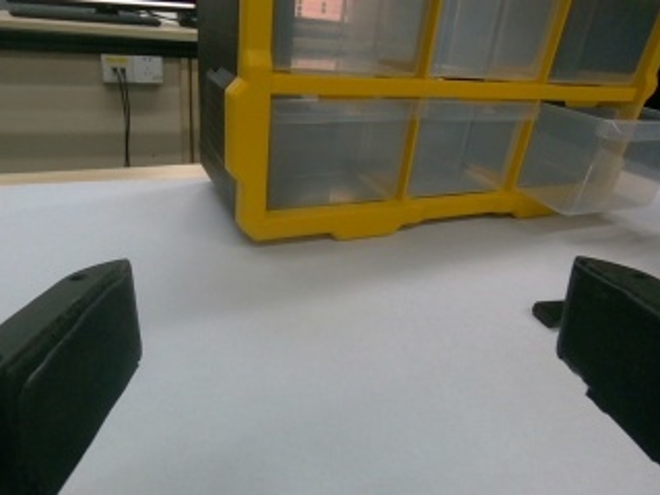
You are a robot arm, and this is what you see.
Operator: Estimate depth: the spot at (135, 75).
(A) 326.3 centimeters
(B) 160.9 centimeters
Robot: B
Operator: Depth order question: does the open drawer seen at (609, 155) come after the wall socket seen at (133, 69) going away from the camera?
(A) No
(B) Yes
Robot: A
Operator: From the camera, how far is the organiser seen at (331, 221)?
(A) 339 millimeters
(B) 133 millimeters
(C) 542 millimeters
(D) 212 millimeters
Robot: A
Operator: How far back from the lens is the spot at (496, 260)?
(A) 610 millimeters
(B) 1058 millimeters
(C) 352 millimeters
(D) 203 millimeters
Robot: C
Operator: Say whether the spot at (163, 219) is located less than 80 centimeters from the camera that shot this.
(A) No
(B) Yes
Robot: B
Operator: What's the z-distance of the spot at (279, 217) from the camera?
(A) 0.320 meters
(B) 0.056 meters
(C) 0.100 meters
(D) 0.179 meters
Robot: A
